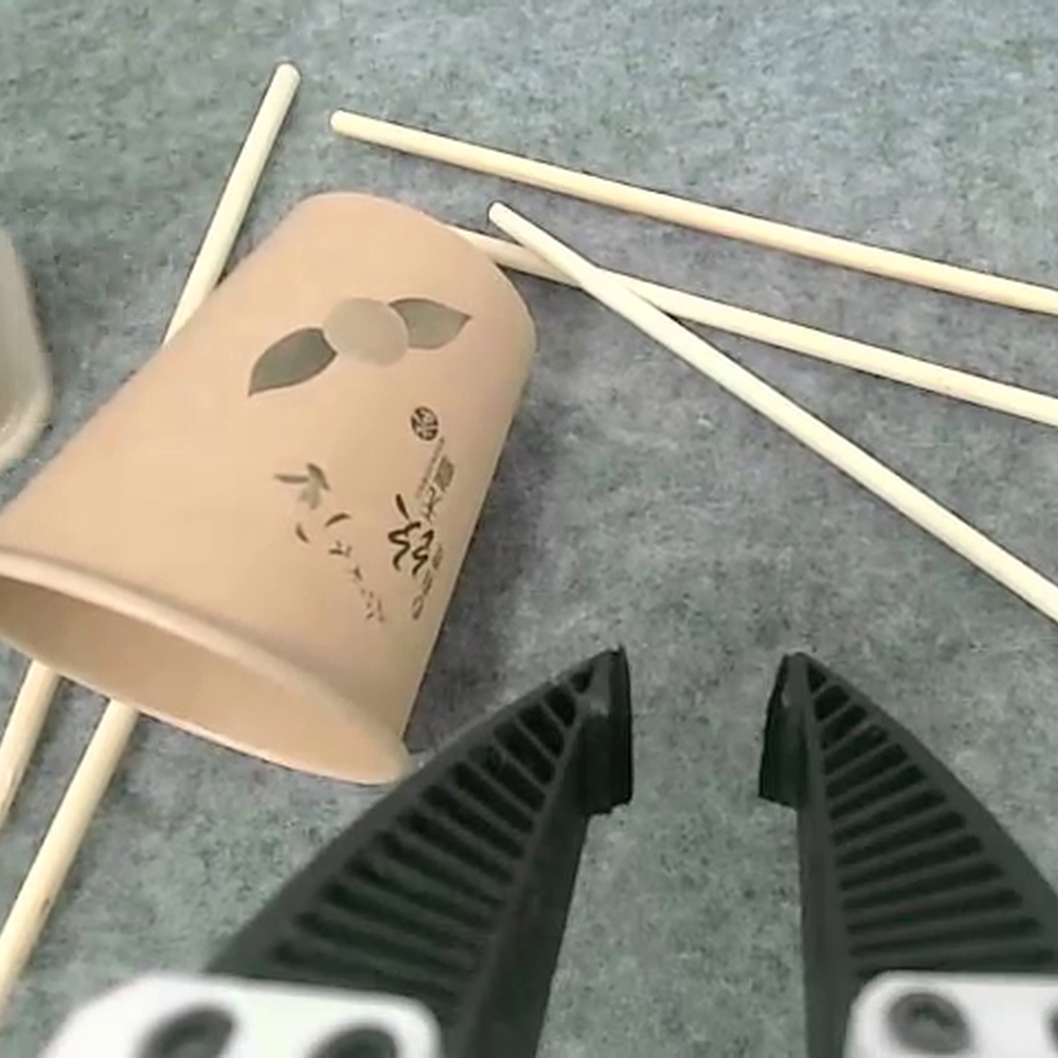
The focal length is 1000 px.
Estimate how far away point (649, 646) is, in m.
0.196
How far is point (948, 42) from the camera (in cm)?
25.7
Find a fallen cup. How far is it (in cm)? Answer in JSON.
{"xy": [292, 532], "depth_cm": 14.3}
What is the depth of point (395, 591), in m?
0.154
